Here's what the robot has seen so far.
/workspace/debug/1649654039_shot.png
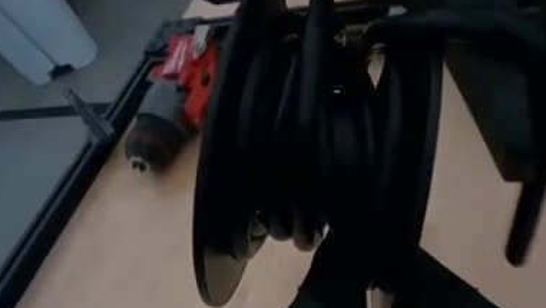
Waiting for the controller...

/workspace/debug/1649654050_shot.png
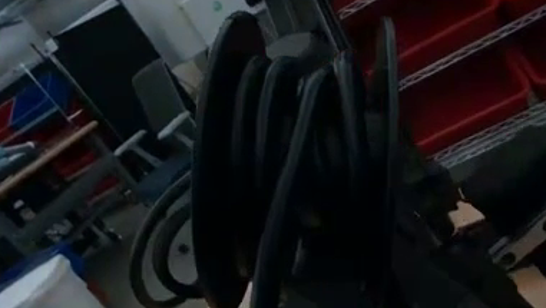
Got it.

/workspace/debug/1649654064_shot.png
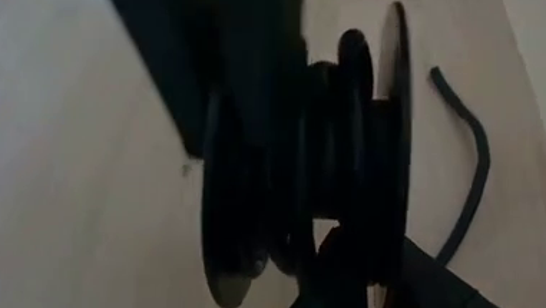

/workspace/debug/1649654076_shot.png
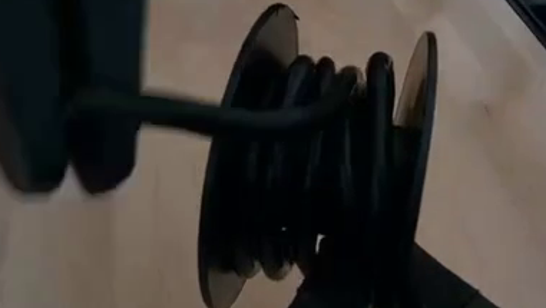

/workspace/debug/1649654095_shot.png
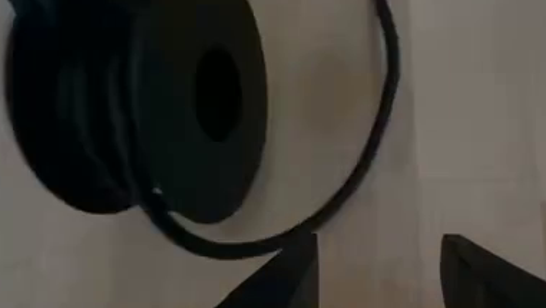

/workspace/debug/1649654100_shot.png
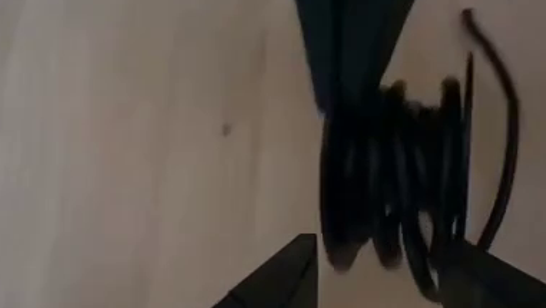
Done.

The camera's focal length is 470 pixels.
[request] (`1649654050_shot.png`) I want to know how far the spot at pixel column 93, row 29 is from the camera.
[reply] 4.583 m
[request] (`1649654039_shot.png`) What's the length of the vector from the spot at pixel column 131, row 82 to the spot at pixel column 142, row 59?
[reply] 0.039 m
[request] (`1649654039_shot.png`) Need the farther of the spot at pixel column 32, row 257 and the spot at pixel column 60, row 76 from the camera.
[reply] the spot at pixel column 60, row 76
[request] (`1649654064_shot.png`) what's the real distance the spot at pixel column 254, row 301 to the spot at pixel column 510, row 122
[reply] 0.129 m
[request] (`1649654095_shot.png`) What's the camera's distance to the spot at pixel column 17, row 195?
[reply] 0.174 m
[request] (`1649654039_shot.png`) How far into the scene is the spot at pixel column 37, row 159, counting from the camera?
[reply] 2.055 m
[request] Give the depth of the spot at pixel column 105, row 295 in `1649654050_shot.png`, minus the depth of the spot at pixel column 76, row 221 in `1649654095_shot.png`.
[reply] 3.218 m
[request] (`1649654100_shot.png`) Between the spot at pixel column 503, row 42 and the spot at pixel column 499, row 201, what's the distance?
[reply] 0.068 m
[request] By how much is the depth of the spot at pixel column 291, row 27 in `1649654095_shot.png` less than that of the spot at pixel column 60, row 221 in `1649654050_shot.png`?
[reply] 3.842 m
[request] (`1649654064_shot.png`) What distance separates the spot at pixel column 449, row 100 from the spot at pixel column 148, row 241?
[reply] 0.135 m
